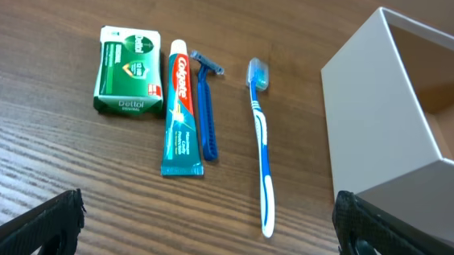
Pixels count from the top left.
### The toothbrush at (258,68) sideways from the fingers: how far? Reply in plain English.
I'd say 5.6 cm right.

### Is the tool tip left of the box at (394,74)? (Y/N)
Y

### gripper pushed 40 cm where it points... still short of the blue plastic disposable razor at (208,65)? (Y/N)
N

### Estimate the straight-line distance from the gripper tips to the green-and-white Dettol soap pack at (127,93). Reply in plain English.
The green-and-white Dettol soap pack is 14.4 cm away.

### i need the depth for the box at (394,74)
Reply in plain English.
About 21.6 cm.

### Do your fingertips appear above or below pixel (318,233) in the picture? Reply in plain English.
The fingertips appear above pixel (318,233) in the picture.

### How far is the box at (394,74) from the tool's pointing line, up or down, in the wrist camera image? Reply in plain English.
That's 0.5 cm up, gripper frame.

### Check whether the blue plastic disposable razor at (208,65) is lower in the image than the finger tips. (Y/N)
N.

